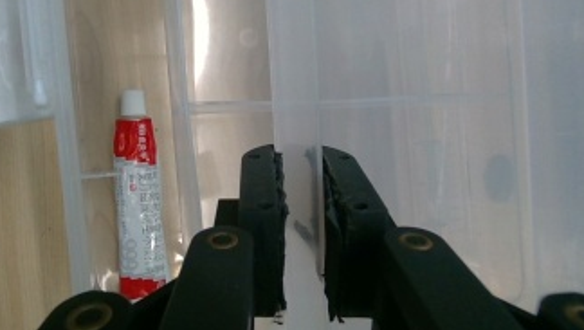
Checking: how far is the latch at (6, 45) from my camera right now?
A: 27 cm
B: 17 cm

B

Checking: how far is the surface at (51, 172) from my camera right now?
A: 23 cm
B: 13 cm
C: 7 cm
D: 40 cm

A

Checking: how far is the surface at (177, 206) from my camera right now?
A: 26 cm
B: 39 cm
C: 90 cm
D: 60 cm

A

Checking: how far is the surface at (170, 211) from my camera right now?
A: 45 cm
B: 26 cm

B

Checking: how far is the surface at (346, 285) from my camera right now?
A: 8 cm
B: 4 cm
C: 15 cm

A

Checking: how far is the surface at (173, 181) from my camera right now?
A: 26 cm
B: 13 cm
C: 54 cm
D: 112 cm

A

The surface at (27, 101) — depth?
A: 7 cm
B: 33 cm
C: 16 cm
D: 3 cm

C

